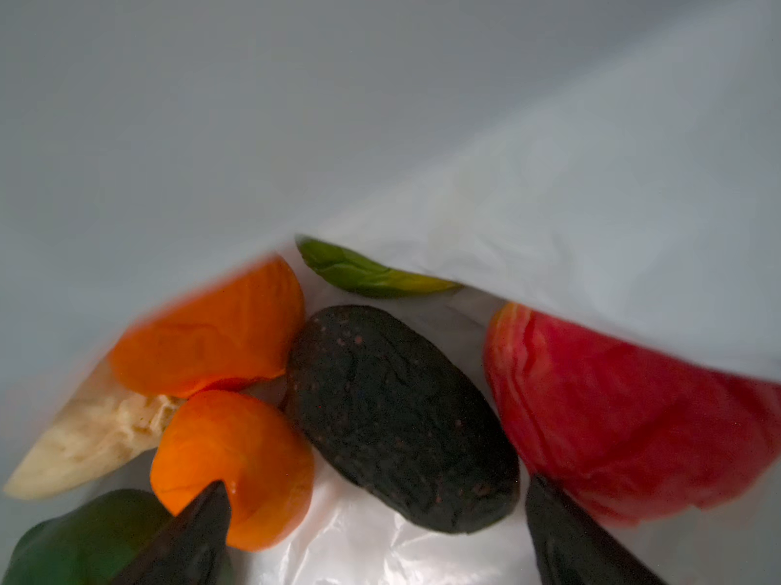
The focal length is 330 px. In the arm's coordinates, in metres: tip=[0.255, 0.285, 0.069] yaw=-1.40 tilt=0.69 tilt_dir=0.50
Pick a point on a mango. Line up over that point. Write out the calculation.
Mango: pixel (367, 274)
Going straight down, the gripper lands at: (376, 481)
Error right in the image ≈ -0.008 m
Error up in the image ≈ 0.068 m
Image right, in the arm's axes = (cos(yaw), sin(yaw)) = (cos(-1.40), sin(-1.40)) = (0.170, -0.985)
Image up, in the arm's axes = (-sin(yaw), cos(yaw)) = (0.985, 0.170)
Move = error right * image right + error up * image up = -0.008 * (0.170, -0.985) + 0.068 * (0.985, 0.170) = (0.066, 0.019) m
New position = tip + move = (0.255, 0.285) + (0.066, 0.019) = (0.321, 0.304) m
Distance to move = sqrt(0.066^2 + 0.019^2) = 0.069 m
Lined up before moving (within 0.02 m)? 0.069 >= 0.02, so no
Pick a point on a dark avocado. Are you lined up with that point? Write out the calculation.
Dark avocado: pixel (402, 420)
Going straight down, the gripper lands at: (376, 481)
Error right in the image ≈ 0.009 m
Error up in the image ≈ 0.018 m
Image right, in the arm's axes = (cos(yaw), sin(yaw)) = (cos(-1.40), sin(-1.40)) = (0.170, -0.985)
Image up, in the arm's axes = (-sin(yaw), cos(yaw)) = (0.985, 0.170)
Move = error right * image right + error up * image up = 0.009 * (0.170, -0.985) + 0.018 * (0.985, 0.170) = (0.019, -0.006) m
New position = tip + move = (0.255, 0.285) + (0.019, -0.006) = (0.274, 0.279) m
Distance to move = sqrt(0.019^2 + (-0.006)^2) = 0.01992 m
Lined up (within 0.02 m)? 0.01992 < 0.02, so yes
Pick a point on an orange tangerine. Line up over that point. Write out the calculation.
Orange tangerine: pixel (236, 456)
Going straight down, the gripper lands at: (376, 481)
Error right in the image ≈ -0.047 m
Error up in the image ≈ 0.005 m
Image right, in the arm's axes = (cos(yaw), sin(yaw)) = (cos(-1.40), sin(-1.40)) = (0.170, -0.985)
Image up, in the arm's axes = (-sin(yaw), cos(yaw)) = (0.985, 0.170)
Move = error right * image right + error up * image up = -0.047 * (0.170, -0.985) + 0.005 * (0.985, 0.170) = (-0.003, 0.047) m
New position = tip + move = (0.255, 0.285) + (-0.003, 0.047) = (0.252, 0.332) m
Distance to move = sqrt((-0.003)^2 + 0.047^2) = 0.047 m
Lined up before moving (within 0.02 m)? 0.047 >= 0.02, so no
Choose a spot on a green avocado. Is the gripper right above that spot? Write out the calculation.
Green avocado: pixel (89, 537)
Going straight down, the gripper lands at: (376, 481)
Error right in the image ≈ -0.108 m
Error up in the image ≈ -0.025 m
Image right, in the arm's axes = (cos(yaw), sin(yaw)) = (cos(-1.40), sin(-1.40)) = (0.170, -0.985)
Image up, in the arm's axes = (-sin(yaw), cos(yaw)) = (0.985, 0.170)
Move = error right * image right + error up * image up = -0.108 * (0.170, -0.985) + (-0.025) * (0.985, 0.170) = (-0.043, 0.102) m
New position = tip + move = (0.255, 0.285) + (-0.043, 0.102) = (0.212, 0.387) m
Distance to move = sqrt((-0.043)^2 + 0.102^2) = 0.111 m
Lined up (within 0.02 m)? 0.111 >= 0.02, so no
